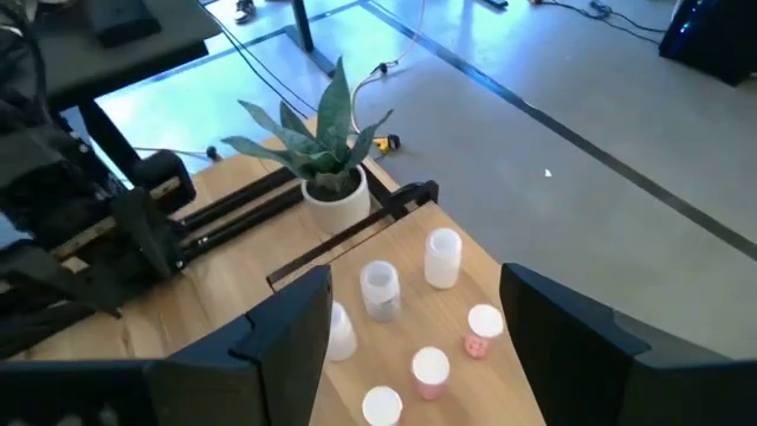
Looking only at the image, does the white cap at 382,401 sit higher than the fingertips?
no
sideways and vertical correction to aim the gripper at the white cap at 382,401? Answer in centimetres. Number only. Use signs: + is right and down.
-1.3, 15.7
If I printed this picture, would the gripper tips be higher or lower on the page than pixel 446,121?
lower
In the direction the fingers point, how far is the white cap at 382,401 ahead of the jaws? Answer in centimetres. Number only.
10.4
